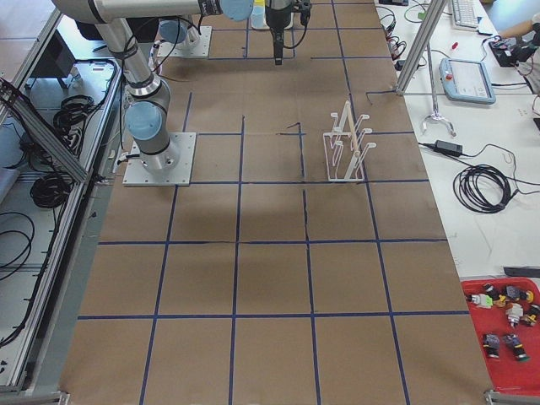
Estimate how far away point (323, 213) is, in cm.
111.4
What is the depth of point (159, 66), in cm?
146.7
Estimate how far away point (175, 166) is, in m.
1.20
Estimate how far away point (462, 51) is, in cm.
166.8
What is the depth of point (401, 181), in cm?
117.3
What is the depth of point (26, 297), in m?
1.62
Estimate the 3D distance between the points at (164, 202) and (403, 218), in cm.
85.9
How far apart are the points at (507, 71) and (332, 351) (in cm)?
164.7
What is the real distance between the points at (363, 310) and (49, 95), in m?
2.62
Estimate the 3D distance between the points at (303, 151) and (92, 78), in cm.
206.9
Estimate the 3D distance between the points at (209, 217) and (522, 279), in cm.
107.3
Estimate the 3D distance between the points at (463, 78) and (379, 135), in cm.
63.2
